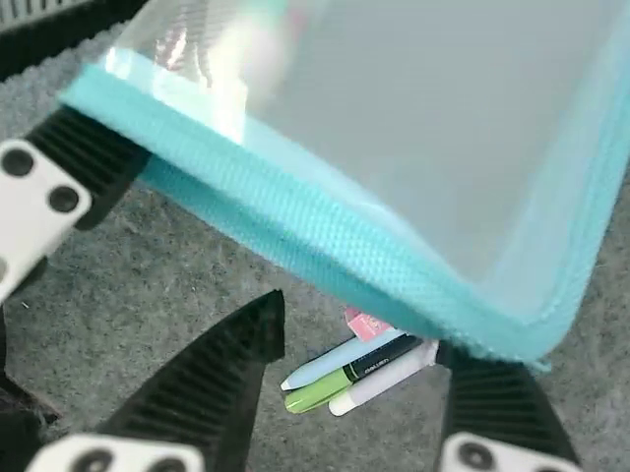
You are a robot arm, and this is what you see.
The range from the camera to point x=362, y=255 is 8.9 cm.
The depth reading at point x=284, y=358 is 25.2 cm.
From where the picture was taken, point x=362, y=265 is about 9.0 cm away.
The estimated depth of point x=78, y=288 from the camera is 23.7 cm.
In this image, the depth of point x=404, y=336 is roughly 24.5 cm.
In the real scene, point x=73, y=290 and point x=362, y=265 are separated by 20.6 cm, point to point.
